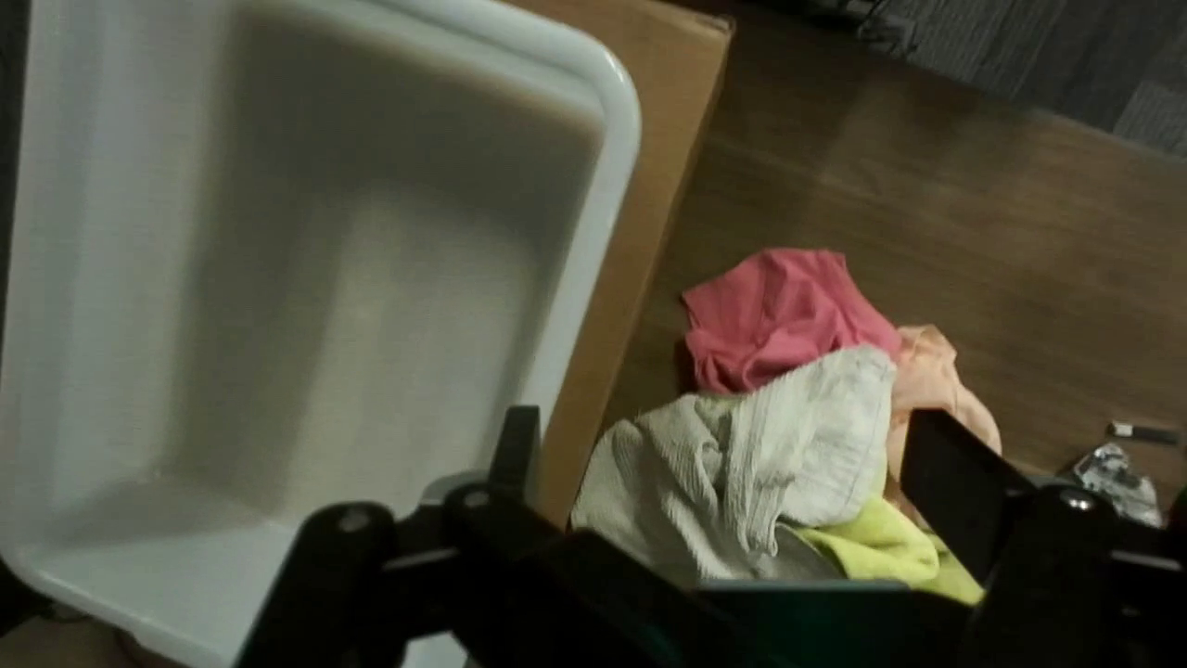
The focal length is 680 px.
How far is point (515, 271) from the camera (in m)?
0.390
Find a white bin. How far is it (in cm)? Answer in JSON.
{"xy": [327, 170], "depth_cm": 36.9}
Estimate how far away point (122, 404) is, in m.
0.374
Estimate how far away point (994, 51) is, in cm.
118.9
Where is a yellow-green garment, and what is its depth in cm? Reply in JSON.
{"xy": [879, 548], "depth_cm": 55.7}
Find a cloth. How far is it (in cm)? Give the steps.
Pixel: (781, 312)
Endpoints: (685, 337), (863, 296)
Size in the image = sqrt((863 - 685)**2 + (337 - 296)**2) = 183 px
Real size ~ 15.9 cm
Distance from the camera = focal length * real size / size in the image = 680 * 15.9 / 183 = 59.1 cm
